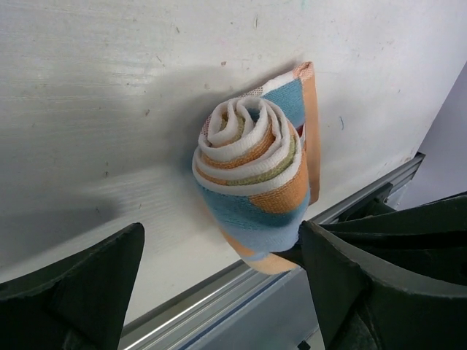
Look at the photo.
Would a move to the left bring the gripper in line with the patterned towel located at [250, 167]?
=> no
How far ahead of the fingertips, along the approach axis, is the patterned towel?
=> 12 millimeters
